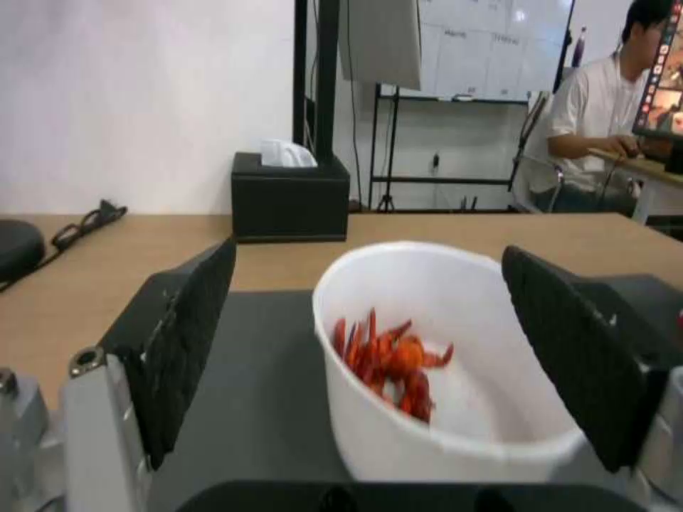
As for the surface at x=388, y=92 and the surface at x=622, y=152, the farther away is the surface at x=388, y=92.
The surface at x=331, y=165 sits sixty-six centimetres from the camera.
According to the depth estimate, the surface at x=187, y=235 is sixty-two centimetres from the camera.
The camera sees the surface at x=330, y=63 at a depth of seventy-eight centimetres.
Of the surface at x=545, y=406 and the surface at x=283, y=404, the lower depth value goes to the surface at x=545, y=406.
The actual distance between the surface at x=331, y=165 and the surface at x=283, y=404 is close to forty centimetres.
